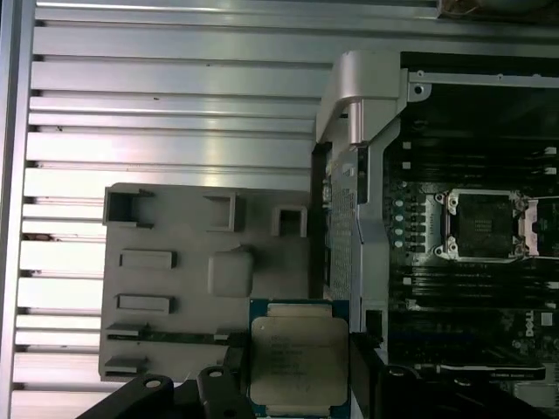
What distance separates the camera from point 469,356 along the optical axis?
0.300 m

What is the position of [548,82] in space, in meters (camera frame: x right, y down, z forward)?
(0.167, -0.082, 0.213)

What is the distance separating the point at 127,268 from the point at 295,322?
27.2cm

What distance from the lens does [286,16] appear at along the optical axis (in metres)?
0.385

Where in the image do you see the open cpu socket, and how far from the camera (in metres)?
(482, 224), 0.356 metres

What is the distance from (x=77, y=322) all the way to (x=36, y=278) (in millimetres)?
66

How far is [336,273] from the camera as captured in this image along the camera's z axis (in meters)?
0.290

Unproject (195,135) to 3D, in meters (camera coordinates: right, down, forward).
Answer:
(-0.092, -0.086, 0.379)

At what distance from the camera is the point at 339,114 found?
24.1 cm

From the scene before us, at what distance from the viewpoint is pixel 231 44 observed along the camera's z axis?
38.3 centimetres

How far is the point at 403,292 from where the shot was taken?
13.82 inches

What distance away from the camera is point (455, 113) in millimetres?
282

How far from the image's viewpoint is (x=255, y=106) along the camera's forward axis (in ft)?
1.249

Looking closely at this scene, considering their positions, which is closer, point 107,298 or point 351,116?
point 351,116

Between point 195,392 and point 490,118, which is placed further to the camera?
point 490,118

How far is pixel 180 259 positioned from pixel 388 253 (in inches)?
9.25

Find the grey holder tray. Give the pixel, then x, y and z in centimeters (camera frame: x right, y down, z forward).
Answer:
(175, 279), at (-10.9, 7.0, 36.4)

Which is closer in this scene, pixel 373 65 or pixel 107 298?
pixel 373 65

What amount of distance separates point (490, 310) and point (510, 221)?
0.311 ft
